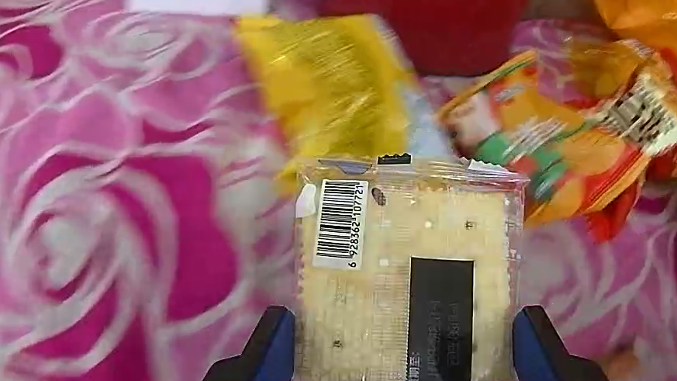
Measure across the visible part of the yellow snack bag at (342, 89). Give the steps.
Real size ≈ 6.2 cm
Opposite edges: (269, 111), (412, 69)
Apparent size = √((412 − 269)² + (111 − 69)²) = 149 px
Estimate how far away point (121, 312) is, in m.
0.143
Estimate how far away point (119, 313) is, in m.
0.142
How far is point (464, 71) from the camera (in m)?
0.285
